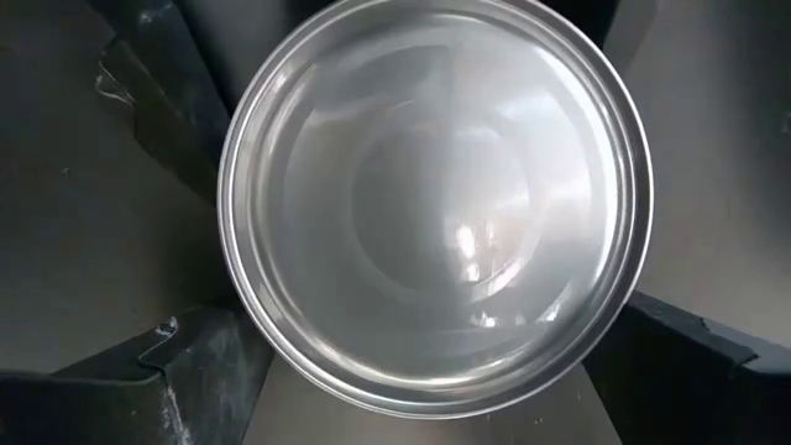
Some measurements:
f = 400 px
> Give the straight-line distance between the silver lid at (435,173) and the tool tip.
approximately 0.042 metres
